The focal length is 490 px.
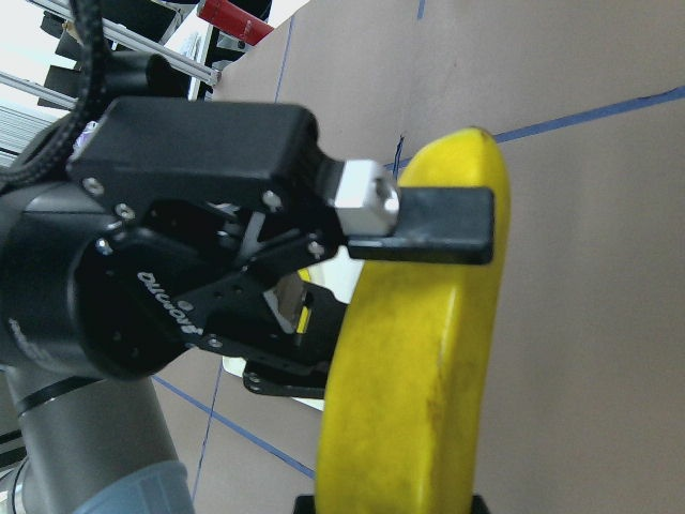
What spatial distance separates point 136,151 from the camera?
13.7 cm

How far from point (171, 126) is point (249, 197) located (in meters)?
0.03

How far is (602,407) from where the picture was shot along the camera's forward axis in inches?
14.33

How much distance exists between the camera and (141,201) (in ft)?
0.47

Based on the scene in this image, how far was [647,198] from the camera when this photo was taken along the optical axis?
0.37 meters

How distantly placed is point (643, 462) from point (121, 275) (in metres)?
0.35

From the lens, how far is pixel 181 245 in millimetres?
164

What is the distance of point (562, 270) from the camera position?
1.360ft

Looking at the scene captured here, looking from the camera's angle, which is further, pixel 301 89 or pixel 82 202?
pixel 301 89

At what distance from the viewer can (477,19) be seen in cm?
56.8

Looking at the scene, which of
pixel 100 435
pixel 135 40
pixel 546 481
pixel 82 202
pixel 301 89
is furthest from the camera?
pixel 135 40

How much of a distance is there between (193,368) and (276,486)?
0.40m

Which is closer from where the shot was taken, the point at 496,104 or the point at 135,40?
the point at 496,104

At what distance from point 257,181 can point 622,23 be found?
43.4 cm

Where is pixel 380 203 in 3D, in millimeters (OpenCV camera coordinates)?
(10, -13, 129)

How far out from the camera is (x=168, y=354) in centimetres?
22.0

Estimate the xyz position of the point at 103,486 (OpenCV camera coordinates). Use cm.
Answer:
(-12.8, 12.3, 26.2)

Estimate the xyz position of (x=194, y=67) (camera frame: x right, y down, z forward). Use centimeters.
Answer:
(-38.7, -48.4, 127.9)

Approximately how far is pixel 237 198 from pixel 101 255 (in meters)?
0.08

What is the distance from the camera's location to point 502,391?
0.43 metres

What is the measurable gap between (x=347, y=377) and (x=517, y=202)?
374 millimetres

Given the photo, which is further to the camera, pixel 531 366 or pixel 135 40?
pixel 135 40

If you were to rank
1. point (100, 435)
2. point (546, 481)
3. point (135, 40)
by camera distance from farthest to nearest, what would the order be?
point (135, 40), point (546, 481), point (100, 435)
